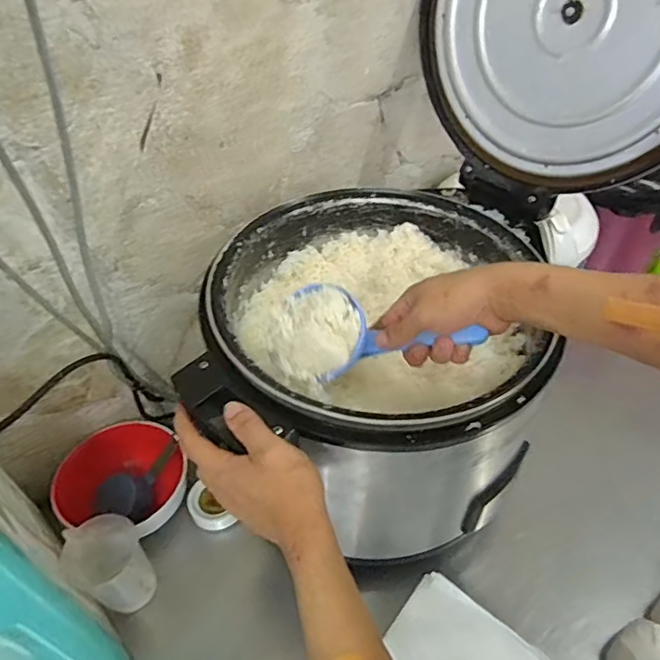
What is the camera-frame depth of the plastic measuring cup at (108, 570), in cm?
59.8
